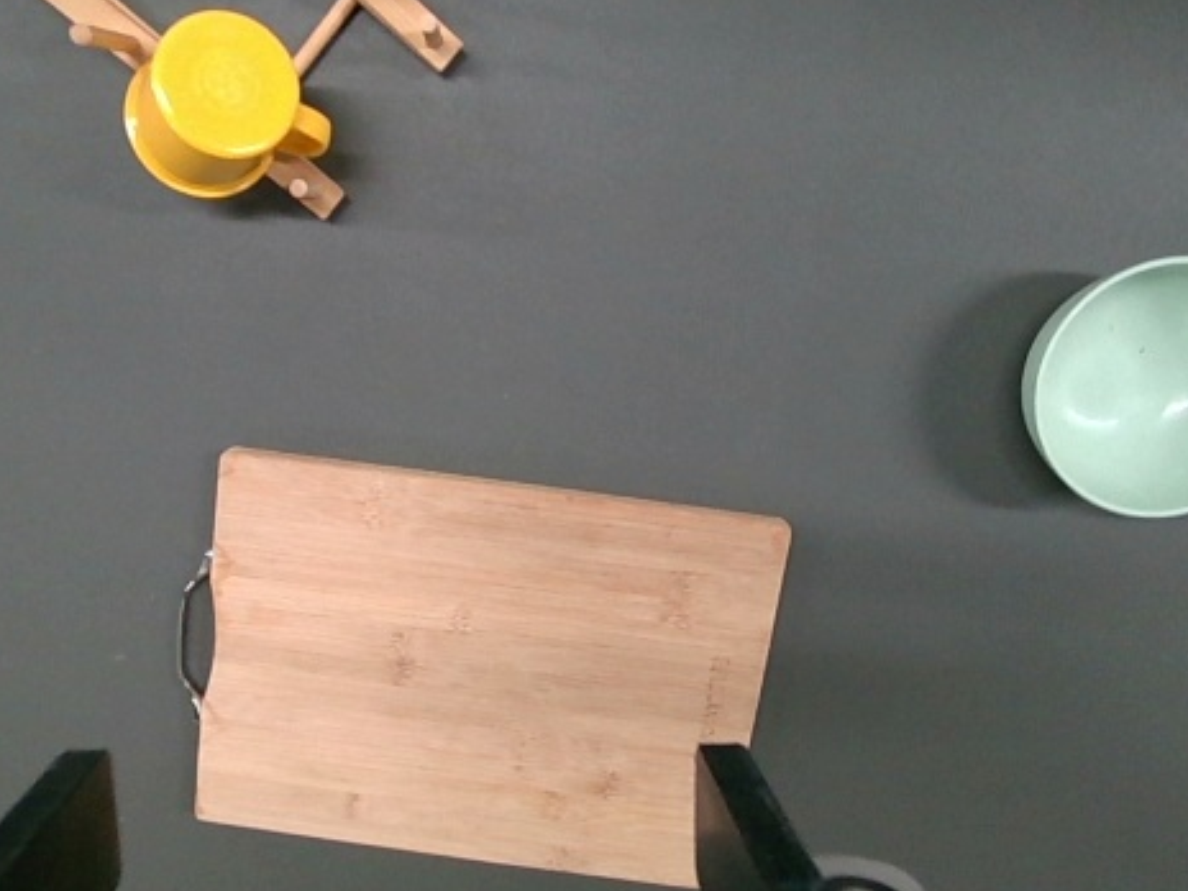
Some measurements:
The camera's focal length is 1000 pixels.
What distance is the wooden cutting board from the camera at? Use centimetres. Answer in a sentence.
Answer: The distance between the camera and the wooden cutting board comes out to 59.2 centimeters.
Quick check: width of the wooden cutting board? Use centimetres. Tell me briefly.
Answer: The wooden cutting board is roughly 32.6 centimeters across.
